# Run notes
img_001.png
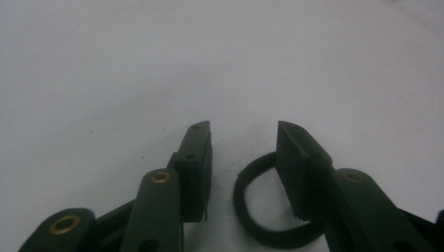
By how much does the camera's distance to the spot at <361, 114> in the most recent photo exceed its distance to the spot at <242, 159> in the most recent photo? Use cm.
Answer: 2.5
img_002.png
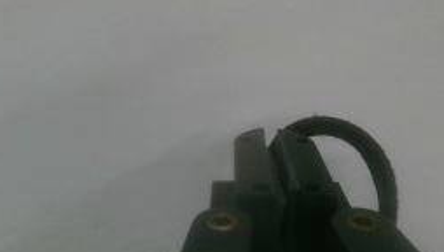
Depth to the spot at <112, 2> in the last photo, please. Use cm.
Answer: 17.6
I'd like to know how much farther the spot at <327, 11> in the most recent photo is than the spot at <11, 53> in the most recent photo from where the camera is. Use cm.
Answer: 4.1
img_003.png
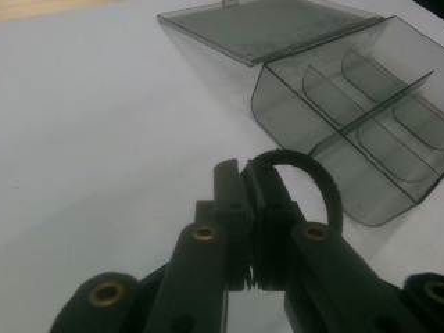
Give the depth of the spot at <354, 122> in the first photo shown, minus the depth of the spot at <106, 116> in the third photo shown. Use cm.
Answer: -6.0
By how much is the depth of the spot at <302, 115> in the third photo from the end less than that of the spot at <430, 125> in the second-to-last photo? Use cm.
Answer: 2.4
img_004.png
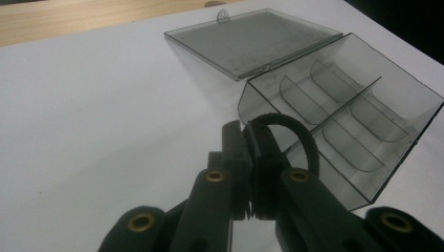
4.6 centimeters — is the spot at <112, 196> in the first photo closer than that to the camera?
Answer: nope
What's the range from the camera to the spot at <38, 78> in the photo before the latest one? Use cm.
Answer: 20.2
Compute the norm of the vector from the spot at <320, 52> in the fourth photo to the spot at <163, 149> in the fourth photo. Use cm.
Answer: 19.6
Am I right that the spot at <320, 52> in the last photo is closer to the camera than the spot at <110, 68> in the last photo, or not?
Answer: nope
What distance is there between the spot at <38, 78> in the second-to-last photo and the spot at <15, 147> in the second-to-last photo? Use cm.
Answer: 6.0
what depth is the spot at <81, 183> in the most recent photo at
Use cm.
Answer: 15.1
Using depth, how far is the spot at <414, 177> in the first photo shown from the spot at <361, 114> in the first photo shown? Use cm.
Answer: 4.3
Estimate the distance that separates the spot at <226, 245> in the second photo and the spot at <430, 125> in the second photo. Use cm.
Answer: 13.2
